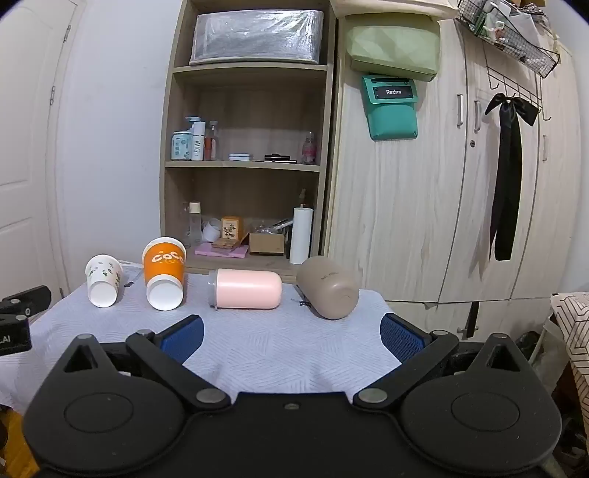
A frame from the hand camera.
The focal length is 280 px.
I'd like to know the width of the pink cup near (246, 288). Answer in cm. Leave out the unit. 6.3
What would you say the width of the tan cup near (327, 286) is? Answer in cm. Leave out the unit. 8.4
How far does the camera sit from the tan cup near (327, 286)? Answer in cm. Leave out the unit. 41.0
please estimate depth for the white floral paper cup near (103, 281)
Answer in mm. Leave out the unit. 366
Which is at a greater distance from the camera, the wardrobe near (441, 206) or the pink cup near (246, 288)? wardrobe
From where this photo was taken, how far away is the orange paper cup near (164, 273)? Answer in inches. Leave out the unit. 15.8
